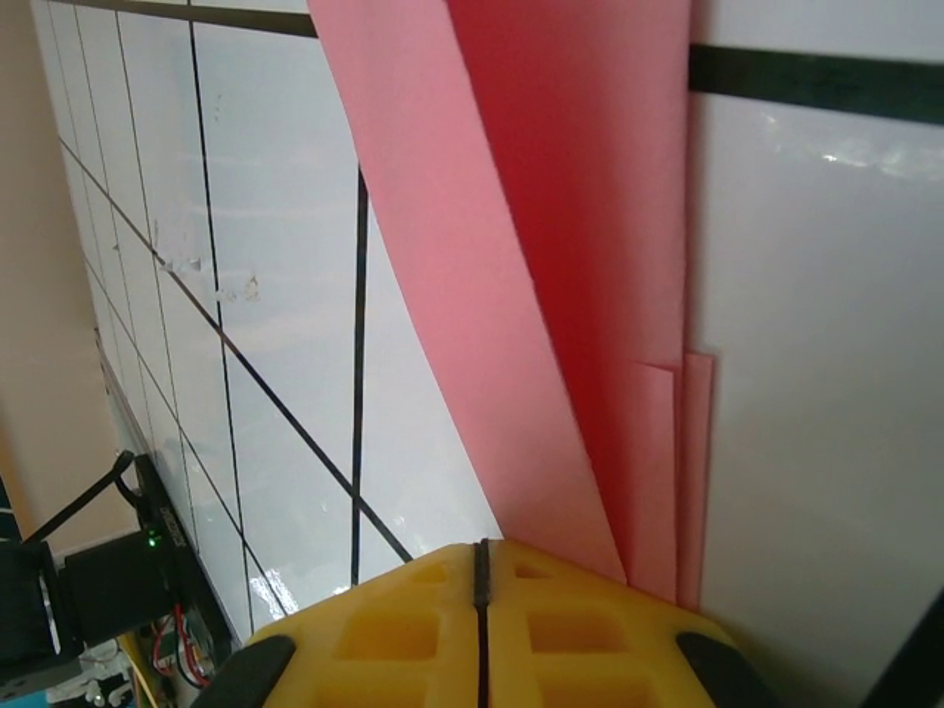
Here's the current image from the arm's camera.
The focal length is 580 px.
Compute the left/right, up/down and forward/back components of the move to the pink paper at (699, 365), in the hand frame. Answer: Right: 2.2 centimeters, then up: 4.5 centimeters, then back: 1.3 centimeters.
